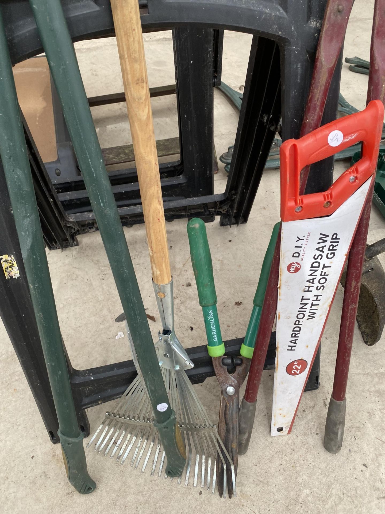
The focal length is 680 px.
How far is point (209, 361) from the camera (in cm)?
151.4
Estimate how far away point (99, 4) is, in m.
1.11
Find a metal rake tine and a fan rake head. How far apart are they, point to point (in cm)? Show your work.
Metal rake tine: pixel (186, 438), depth: about 150.6 cm
Fan rake head: pixel (146, 439), depth: about 151.4 cm
Difference in the image plane: about 8.9 cm
Depth difference = 151.4 - 150.6 = 0.8 cm
Straight-line distance = sqrt(difference in the image plane^2 + depth difference^2) = sqrt(8.9^2 + 0.8^2) = 8.9 cm
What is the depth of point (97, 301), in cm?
185.5
